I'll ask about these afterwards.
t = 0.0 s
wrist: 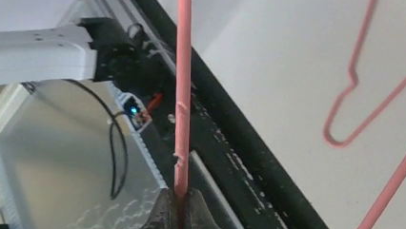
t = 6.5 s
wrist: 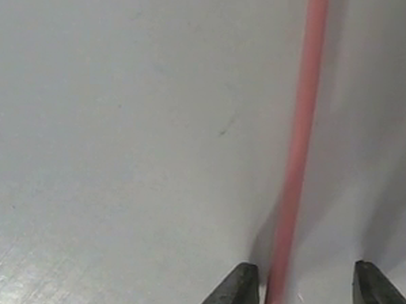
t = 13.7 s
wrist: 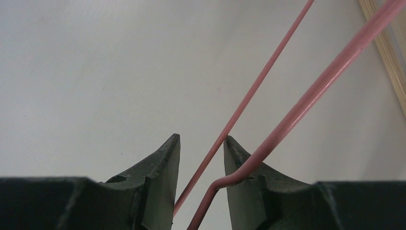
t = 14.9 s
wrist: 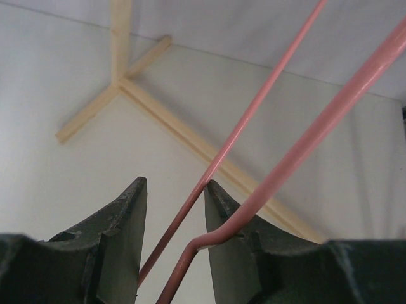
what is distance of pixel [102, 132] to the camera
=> around 0.442 meters
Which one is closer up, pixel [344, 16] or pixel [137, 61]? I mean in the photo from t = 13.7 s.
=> pixel [137, 61]
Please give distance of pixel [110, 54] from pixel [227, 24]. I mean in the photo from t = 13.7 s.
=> around 0.157 meters
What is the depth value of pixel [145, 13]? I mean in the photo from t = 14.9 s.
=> around 0.460 meters
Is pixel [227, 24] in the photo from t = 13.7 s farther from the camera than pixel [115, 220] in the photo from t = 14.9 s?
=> yes
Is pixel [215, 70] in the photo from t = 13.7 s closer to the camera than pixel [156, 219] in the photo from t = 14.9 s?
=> yes
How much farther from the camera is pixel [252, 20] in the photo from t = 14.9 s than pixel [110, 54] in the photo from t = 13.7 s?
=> 0.204 meters
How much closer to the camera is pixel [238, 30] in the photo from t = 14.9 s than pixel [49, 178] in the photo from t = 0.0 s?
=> 0.296 meters
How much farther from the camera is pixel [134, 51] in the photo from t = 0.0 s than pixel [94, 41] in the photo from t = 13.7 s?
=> 0.318 meters
